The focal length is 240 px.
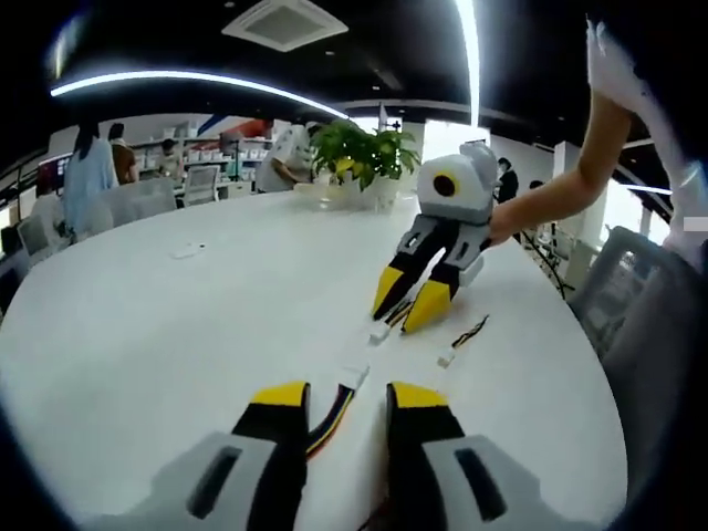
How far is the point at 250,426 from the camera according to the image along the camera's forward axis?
6.6 centimetres

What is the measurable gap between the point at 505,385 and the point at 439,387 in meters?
0.055

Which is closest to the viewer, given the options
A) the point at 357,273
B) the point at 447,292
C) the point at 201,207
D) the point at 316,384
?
the point at 316,384

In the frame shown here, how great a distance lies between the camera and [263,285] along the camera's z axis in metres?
0.242

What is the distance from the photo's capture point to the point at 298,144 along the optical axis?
141.1 cm

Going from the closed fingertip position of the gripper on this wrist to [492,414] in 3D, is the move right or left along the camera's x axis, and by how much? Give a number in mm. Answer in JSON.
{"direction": "right", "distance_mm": 92}

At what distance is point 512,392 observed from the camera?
0.123 metres

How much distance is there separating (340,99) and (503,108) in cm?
376.9

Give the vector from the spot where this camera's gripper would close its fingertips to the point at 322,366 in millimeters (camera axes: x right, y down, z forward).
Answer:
(-18, 12, 24)

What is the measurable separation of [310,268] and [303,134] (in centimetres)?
151.4

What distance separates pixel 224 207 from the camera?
2.364 ft

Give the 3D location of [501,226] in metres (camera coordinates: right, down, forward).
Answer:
(0.183, -0.060, 0.239)

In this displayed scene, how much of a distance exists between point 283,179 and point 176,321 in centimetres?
154.2

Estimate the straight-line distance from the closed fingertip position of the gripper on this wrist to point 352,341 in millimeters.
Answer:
51

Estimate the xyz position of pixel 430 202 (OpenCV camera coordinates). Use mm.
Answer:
(77, -71, 213)

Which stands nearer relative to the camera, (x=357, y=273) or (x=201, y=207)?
(x=357, y=273)

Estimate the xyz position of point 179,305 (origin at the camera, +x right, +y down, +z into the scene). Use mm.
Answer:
(-174, 31, 186)

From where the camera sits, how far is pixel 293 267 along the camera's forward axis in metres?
0.293

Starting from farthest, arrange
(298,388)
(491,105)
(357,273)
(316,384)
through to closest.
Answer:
(491,105)
(357,273)
(316,384)
(298,388)

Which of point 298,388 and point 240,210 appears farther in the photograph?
point 240,210

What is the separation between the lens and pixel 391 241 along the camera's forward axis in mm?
433

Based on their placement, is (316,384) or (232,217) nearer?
(316,384)

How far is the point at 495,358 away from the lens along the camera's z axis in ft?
0.518

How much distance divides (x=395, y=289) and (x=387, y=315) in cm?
2.5

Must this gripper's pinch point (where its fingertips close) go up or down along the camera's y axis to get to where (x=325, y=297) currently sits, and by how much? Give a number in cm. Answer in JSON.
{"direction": "up", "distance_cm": 2.8}

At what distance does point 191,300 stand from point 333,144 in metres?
0.640

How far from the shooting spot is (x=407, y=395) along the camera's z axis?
9.4 cm
